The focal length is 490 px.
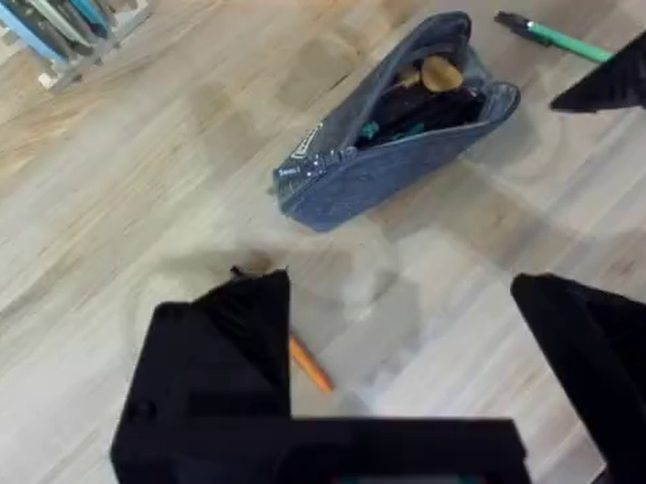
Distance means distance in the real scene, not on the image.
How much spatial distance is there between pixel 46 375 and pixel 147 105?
0.878 feet

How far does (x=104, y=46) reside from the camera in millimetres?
458

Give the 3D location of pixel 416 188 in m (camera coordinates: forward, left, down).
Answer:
(0.494, -0.092, -0.053)

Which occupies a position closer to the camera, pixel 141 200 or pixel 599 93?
pixel 599 93

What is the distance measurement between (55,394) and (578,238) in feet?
1.712

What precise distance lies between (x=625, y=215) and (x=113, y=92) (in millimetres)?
526

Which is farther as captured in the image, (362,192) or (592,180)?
(592,180)

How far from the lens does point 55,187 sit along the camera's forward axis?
444 millimetres

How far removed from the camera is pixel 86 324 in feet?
1.423

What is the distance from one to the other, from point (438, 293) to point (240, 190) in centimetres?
21.6

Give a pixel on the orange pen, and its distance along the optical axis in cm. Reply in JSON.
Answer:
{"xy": [308, 366], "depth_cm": 44.9}

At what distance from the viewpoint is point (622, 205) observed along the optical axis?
523 mm

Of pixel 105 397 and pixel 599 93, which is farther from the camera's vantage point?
pixel 105 397

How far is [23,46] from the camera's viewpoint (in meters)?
0.456

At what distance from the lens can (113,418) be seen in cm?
42.8

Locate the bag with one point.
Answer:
(396, 128)

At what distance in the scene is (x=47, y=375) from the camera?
424 millimetres

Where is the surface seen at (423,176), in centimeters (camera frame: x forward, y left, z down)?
(49.6, -9.9, -6.5)

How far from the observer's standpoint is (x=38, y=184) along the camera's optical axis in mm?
443
